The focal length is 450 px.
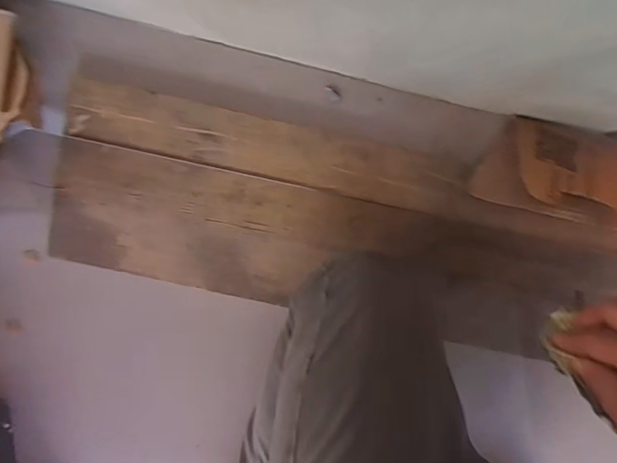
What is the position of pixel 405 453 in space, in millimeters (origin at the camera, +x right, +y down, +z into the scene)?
(83, 190, 378)

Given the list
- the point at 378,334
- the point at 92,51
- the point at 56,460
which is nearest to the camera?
the point at 378,334

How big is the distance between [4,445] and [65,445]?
2.95 inches

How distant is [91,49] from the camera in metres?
0.537

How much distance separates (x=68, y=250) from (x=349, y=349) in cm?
38.4

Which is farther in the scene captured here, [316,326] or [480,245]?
[480,245]

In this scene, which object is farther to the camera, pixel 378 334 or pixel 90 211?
pixel 90 211

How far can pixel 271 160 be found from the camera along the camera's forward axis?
0.547 meters

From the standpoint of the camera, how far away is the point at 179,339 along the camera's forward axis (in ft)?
2.322

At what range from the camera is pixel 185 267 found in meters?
0.570

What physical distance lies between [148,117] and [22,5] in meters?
0.181

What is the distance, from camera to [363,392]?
387 millimetres

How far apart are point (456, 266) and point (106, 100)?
47.5 cm

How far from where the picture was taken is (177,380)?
69.2 cm

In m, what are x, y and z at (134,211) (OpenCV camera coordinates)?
(-0.215, -0.024, 0.561)

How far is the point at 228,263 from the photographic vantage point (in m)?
0.567

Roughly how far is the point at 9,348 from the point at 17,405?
0.081 meters

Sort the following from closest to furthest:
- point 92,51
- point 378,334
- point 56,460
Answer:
point 378,334 → point 92,51 → point 56,460

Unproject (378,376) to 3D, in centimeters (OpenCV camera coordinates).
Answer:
(6.3, 13.1, 40.2)

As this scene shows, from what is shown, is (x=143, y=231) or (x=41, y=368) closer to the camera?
(x=143, y=231)

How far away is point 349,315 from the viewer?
0.429 metres

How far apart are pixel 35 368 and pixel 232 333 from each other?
284mm

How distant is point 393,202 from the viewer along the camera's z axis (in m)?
0.553
